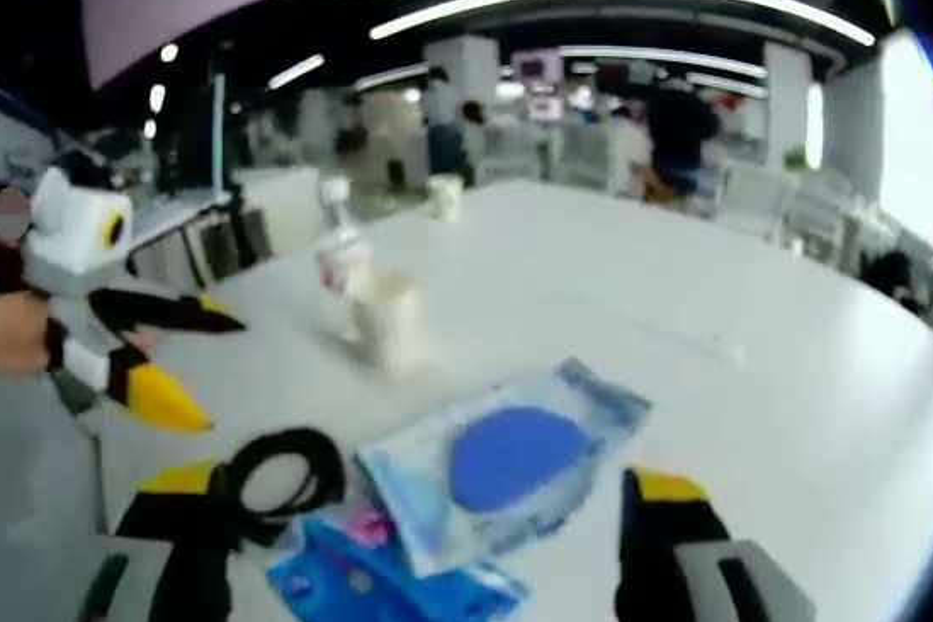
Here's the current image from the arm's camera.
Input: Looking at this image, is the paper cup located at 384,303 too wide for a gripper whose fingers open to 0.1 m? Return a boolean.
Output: false
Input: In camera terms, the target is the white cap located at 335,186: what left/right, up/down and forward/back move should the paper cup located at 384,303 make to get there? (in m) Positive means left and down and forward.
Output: [+0.052, -0.116, +0.017]
